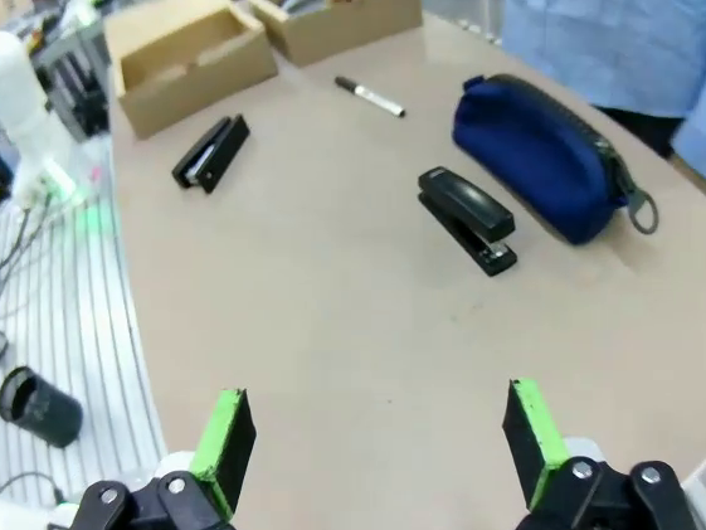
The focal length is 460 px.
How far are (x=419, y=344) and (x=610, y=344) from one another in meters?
0.160

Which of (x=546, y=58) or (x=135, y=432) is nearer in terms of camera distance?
(x=135, y=432)

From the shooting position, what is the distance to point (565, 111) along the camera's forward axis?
0.372m

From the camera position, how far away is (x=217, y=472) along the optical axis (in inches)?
3.91

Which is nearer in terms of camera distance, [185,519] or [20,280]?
[185,519]

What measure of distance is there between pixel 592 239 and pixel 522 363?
149 millimetres

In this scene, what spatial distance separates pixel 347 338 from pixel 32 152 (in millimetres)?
779

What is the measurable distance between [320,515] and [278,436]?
71 millimetres

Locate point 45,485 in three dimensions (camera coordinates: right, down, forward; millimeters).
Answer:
(-406, 288, 458)

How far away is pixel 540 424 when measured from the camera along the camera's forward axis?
4.22 inches

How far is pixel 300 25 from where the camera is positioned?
0.627 m

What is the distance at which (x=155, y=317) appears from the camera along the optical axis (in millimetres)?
422

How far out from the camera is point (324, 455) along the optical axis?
1.047 feet

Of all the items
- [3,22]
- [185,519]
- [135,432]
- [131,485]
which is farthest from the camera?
[3,22]

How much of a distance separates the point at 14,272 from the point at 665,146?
3.777ft

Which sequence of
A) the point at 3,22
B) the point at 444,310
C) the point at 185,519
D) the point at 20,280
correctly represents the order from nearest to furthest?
the point at 185,519, the point at 444,310, the point at 20,280, the point at 3,22

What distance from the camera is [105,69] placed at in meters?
1.990

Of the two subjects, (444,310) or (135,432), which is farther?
(135,432)

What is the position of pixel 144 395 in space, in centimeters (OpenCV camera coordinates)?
(-26.5, 16.5, 52.4)

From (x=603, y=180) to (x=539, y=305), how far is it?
11.9 cm

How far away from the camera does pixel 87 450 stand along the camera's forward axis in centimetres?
48.5

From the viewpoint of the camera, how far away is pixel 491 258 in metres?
0.387

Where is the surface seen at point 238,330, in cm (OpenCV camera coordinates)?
(-10.3, 5.8, 39.9)
